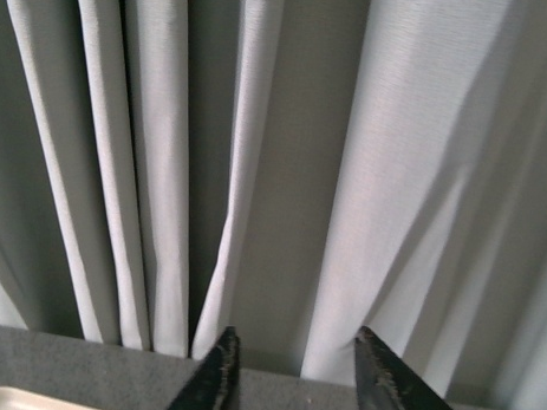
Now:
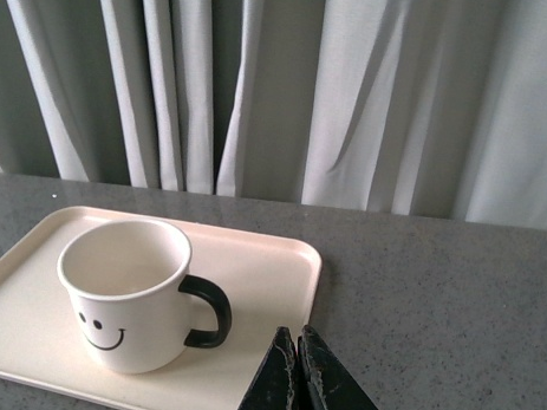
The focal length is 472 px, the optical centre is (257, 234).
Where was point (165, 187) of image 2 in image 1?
[127, 344]
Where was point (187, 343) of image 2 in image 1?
out of view
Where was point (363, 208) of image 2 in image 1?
hidden
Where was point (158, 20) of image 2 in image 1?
[115, 161]
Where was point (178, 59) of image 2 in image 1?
[143, 205]
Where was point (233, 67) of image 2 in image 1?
[217, 217]
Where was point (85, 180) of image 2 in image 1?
[23, 328]
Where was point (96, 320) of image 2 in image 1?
out of view
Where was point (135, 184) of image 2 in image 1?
[88, 338]
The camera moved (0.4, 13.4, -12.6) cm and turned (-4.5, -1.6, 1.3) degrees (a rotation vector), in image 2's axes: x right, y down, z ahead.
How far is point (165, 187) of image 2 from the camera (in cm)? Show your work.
In image 1: (127, 344)
Lens distortion: small
Without the rotation = (127, 344) rotated by (4.5, 1.6, -1.3) degrees = (145, 308)
Shift in y = 308 - 187 = 121 px
Pixels from centre = 308 - 234 = 74 px
Depth = (focal length * move down - pixels from centre * move ahead) / shift = (472 * 13.4 - 74 * (-12.6)) / 121 = (6324.8 - (-932.4)) / 121 = 7257.2 / 121 = 60.0 cm
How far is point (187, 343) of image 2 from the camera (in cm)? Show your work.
In image 1: out of view, so can't triangulate
Estimated depth ~ 36.6 cm
